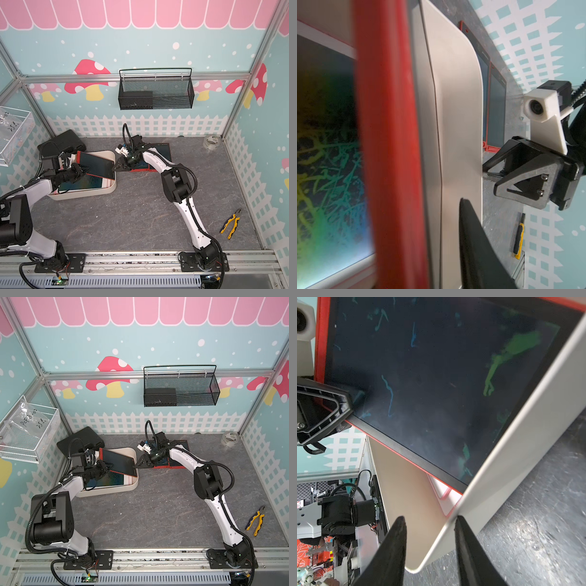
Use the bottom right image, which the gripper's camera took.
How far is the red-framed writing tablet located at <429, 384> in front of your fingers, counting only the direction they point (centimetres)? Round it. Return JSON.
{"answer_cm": 6}

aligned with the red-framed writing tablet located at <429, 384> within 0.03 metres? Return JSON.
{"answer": false}

